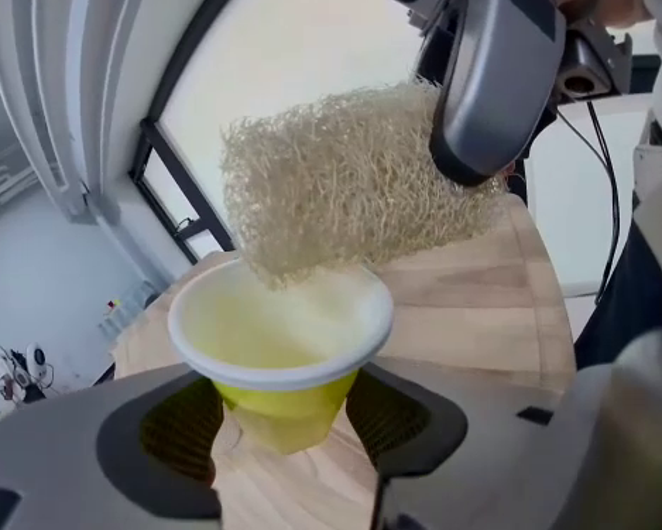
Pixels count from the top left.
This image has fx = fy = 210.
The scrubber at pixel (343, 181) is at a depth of 5.3 cm.
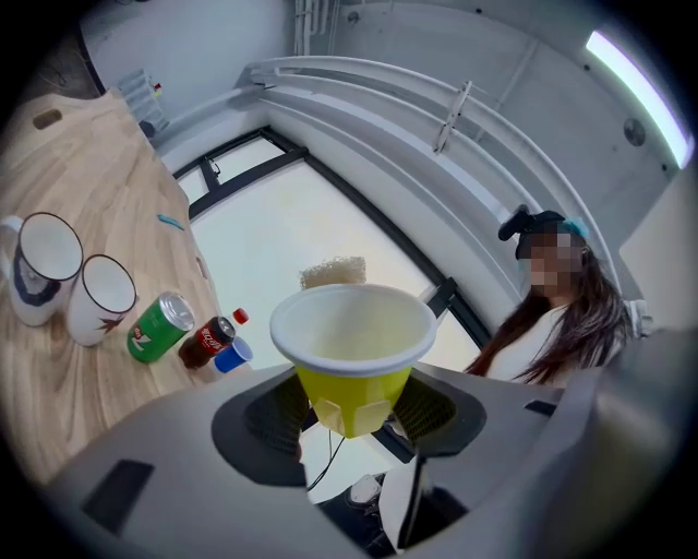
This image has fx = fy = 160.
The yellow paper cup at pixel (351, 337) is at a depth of 8.1 cm.
